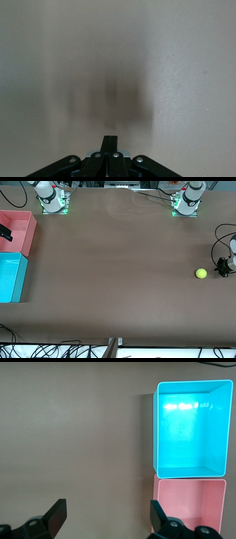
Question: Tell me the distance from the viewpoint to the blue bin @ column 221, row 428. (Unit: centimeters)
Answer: Approximately 49.1 cm.

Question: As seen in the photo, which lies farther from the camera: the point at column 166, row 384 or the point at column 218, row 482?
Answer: The point at column 218, row 482.

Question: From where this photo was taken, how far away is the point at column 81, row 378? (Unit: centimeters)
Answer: Approximately 54.1 cm.

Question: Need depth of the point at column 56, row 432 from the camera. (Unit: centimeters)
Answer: Approximately 57.3 cm.

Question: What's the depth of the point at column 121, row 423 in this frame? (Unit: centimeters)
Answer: Approximately 56.6 cm.

